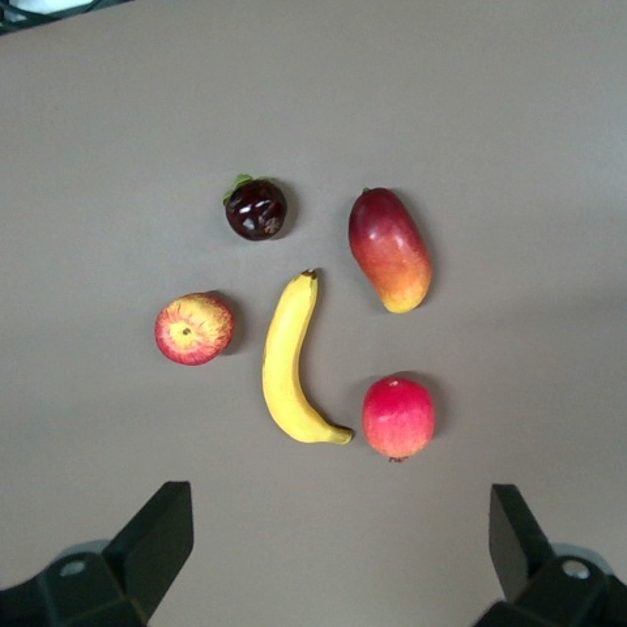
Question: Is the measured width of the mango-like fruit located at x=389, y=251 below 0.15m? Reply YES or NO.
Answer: YES

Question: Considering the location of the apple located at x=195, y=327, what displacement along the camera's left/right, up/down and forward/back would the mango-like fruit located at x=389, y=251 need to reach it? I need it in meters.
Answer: 0.191 left / 0.071 down / 0.027 forward

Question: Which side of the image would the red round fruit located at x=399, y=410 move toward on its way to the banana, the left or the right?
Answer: left

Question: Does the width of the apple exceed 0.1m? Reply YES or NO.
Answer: NO

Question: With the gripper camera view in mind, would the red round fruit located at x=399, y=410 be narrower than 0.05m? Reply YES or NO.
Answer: NO

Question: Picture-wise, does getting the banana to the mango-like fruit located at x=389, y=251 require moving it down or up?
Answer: up

